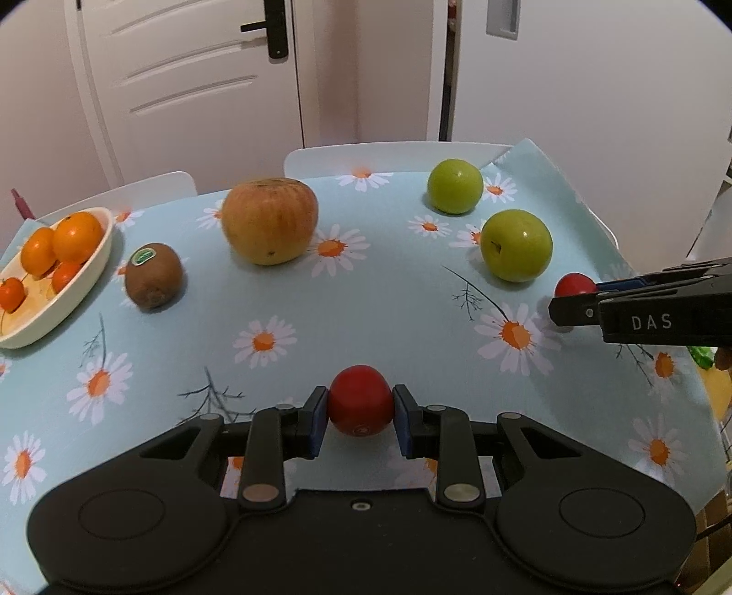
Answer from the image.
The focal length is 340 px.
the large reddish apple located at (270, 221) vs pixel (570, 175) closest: large reddish apple located at (270, 221)
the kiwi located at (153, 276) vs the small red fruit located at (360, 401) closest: small red fruit
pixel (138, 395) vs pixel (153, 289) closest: pixel (138, 395)
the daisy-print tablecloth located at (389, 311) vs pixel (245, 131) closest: daisy-print tablecloth located at (389, 311)
